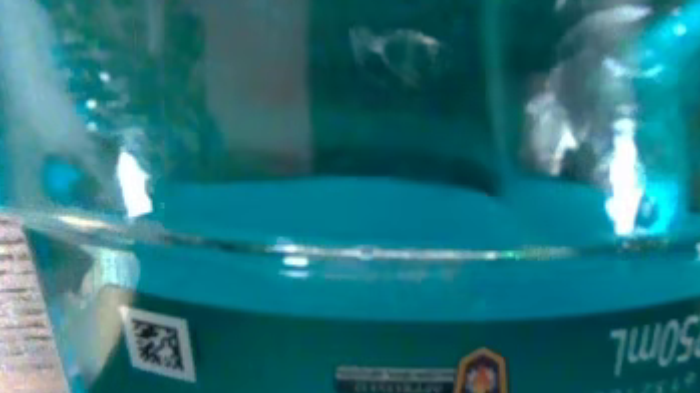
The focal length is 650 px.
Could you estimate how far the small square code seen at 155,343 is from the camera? 2.3 inches
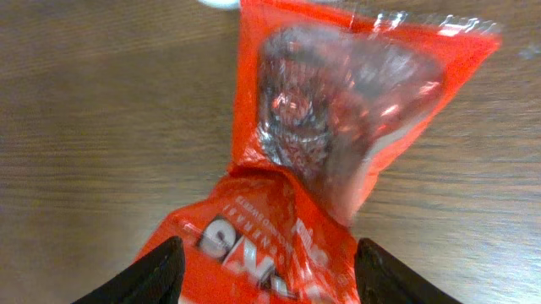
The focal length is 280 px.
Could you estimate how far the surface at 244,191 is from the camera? 4.5 inches
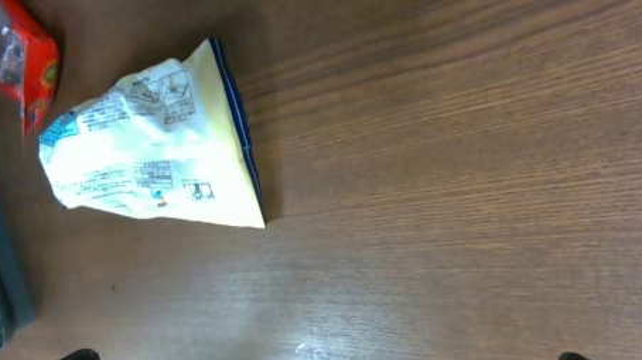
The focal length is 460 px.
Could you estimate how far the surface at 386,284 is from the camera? 11.8 inches
